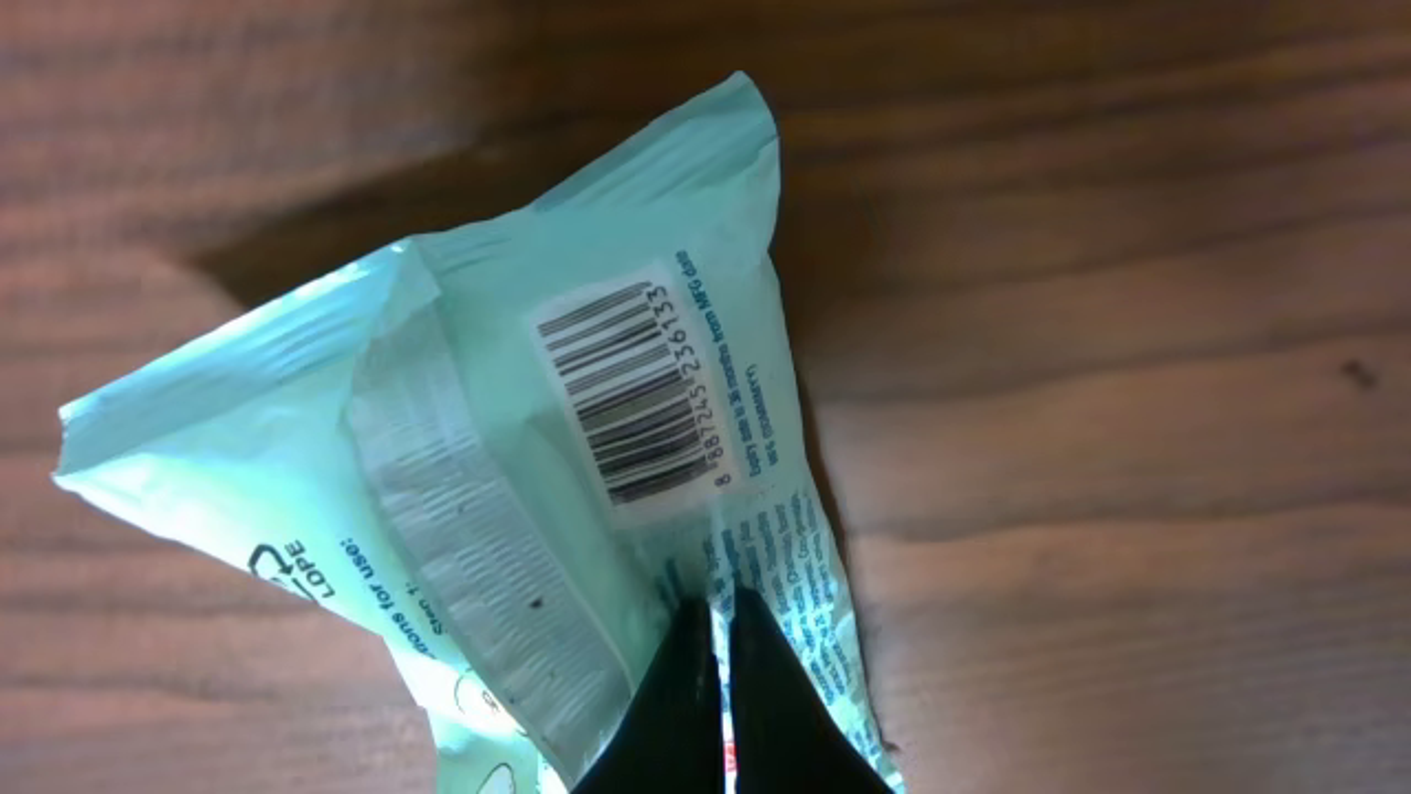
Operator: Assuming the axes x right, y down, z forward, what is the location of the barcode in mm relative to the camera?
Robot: [-9, -4, 86]
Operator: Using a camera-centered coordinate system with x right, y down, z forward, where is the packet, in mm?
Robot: [-14, -3, 86]
